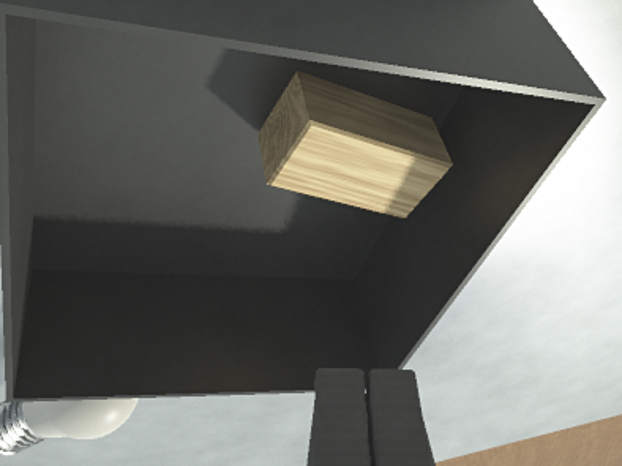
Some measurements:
### The bulb located at [52, 420] — depth? [millimeters]
300 mm

### Could you estimate how far the block located at [351, 147] is from the camera? [millimeters]
209 mm

### Say the depth of the spot at pixel [422, 49]. [millimeters]
158 mm

### Between the block located at [351, 147] and the bin located at [180, 160], what's the distance? [millimeters]
67 mm

### Find the distance between the bin located at [180, 160] and the camera. [millimeters]
238 mm

